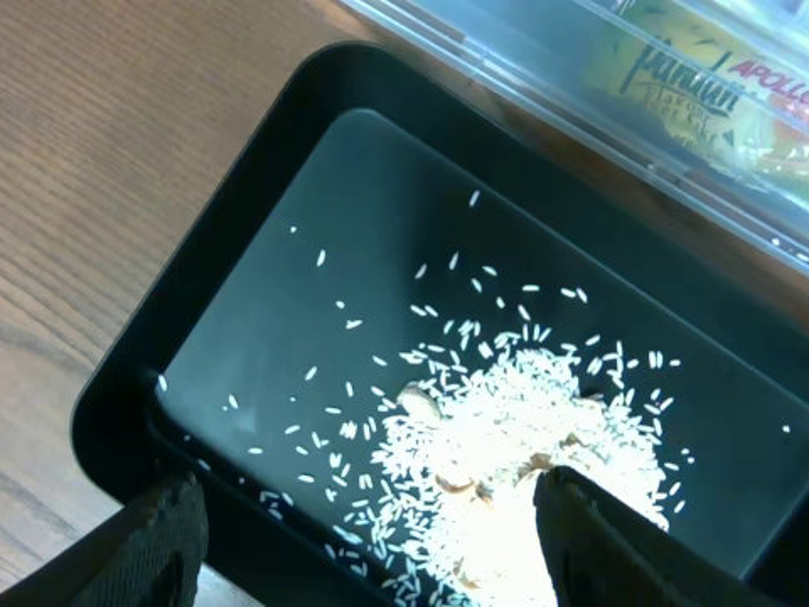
the shallow black tray @ (369,157) approach depth from fingertips (centimetres):
16.1
left-right and up-down from the gripper's centerline to the shallow black tray @ (369,157) (centimetres; positive means right and down):
(0.3, -2.7)
